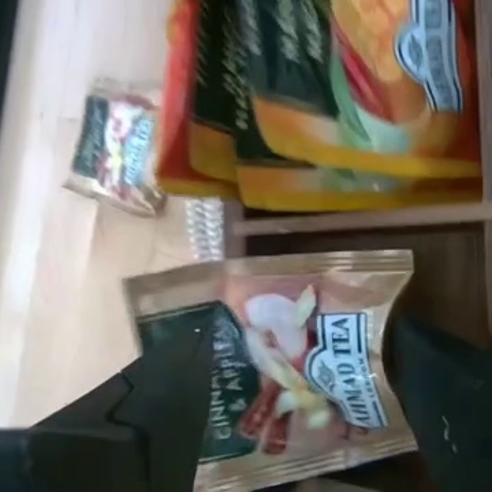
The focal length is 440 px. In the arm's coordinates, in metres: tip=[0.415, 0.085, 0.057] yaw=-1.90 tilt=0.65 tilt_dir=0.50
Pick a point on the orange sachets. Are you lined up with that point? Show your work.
Orange sachets: pixel (328, 101)
Spot straight below the gripper: (297, 327)
Offset right in the picture ≈ 0.011 m
Offset up in the picture ≈ 0.054 m
Picture right, in the arm's axes = (cos(yaw), sin(yaw)) = (cos(-1.90), sin(-1.90)) = (-0.323, -0.946)
Picture up, in the arm's axes = (-sin(yaw), cos(yaw)) = (0.946, -0.323)
Move = offset right × picture right + offset up × picture up = 0.011 × (-0.323, -0.946) + 0.054 × (0.946, -0.323) = (0.048, -0.028) m
New position = tip + move = (0.415, 0.085) + (0.048, -0.028) = (0.463, 0.057) m
Distance to move = √(0.048² + (-0.028)²) = 0.056 m
Lined up (within 0.02 m)? 0.056 ≥ 0.02, so no
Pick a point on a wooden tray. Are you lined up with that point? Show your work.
Wooden tray: pixel (458, 239)
Spot straight below the gripper: (297, 327)
Offset right in the picture ≈ 0.037 m
Offset up in the picture ≈ 0.021 m
Picture right, in the arm's axes = (cos(yaw), sin(yaw)) = (cos(-1.90), sin(-1.90)) = (-0.323, -0.946)
Picture up, in the arm's axes = (-sin(yaw), cos(yaw)) = (0.946, -0.323)
Move = offset right × picture right + offset up × picture up = 0.037 × (-0.323, -0.946) + 0.021 × (0.946, -0.323) = (0.008, -0.042) m
New position = tip + move = (0.415, 0.085) + (0.008, -0.042) = (0.423, 0.043) m
Distance to move = √(0.008² + (-0.042)²) = 0.043 m
Lined up (within 0.02 m)? 0.043 ≥ 0.02, so no
